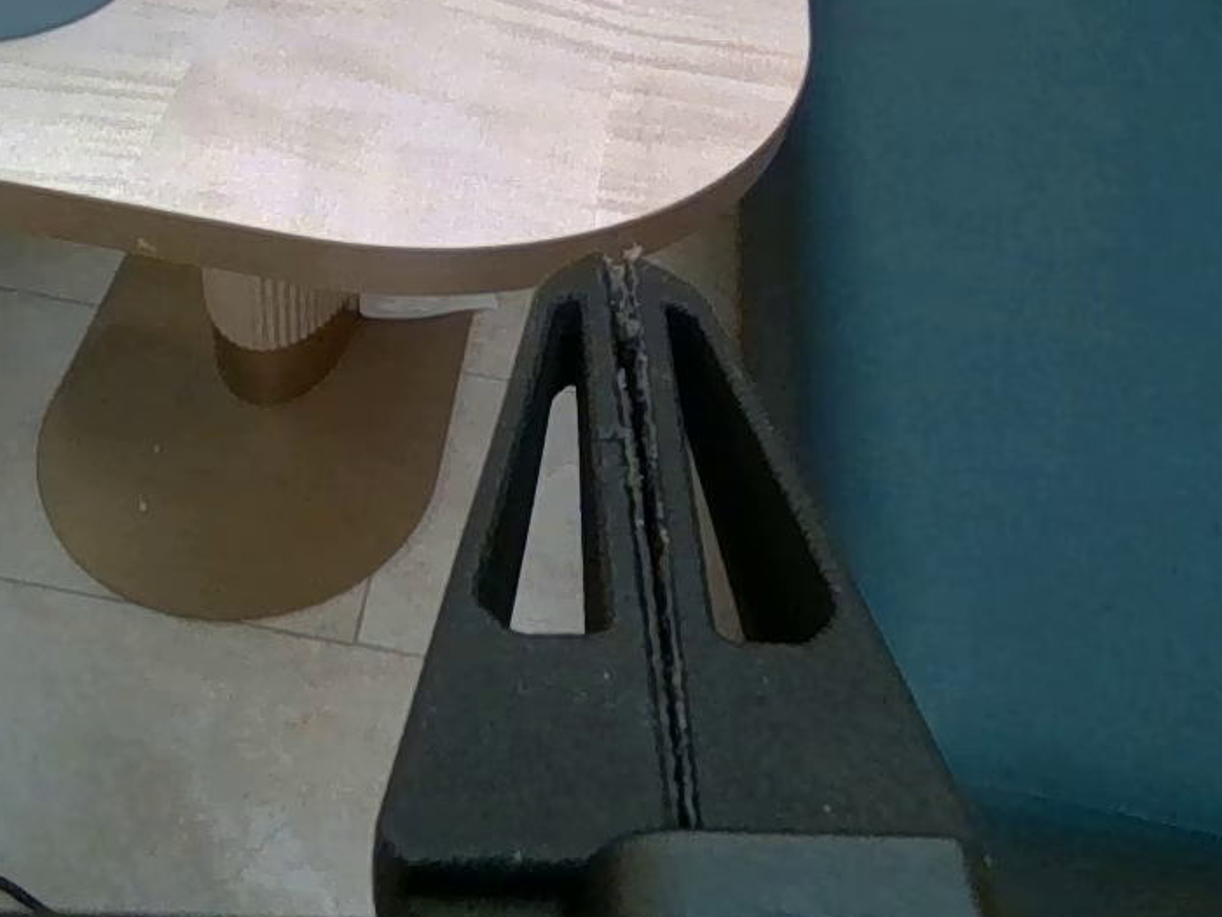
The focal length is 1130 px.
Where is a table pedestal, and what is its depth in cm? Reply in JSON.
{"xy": [231, 503], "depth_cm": 107.7}
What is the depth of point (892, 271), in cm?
79.0
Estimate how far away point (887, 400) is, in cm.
71.9
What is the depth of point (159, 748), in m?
0.93
